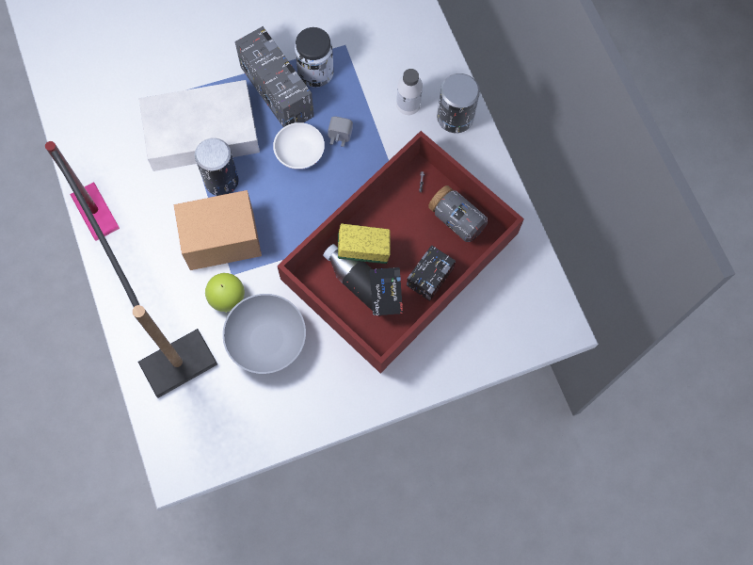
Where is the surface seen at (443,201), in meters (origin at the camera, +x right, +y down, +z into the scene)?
(0.125, -0.150, 1.773)

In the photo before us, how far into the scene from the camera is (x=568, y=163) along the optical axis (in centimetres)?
203.9

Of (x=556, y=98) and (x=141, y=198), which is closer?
(x=141, y=198)

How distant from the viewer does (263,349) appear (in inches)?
68.38

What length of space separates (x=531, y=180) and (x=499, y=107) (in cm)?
20.4

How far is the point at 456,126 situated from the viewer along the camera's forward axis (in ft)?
6.094

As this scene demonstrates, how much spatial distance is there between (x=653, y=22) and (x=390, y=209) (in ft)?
5.525

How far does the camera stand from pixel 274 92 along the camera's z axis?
180.5 centimetres

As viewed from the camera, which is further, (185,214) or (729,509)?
(729,509)

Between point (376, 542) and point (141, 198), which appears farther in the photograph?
point (376, 542)

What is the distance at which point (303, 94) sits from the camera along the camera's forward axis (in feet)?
5.921

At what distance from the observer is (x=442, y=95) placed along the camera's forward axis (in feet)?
5.885

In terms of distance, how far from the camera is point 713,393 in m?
2.694

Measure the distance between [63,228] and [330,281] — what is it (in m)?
1.356

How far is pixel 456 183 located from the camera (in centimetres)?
184.1

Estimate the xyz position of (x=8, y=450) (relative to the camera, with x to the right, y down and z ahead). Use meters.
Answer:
(-1.010, 0.462, 2.617)

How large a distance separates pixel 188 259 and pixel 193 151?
22.0 centimetres
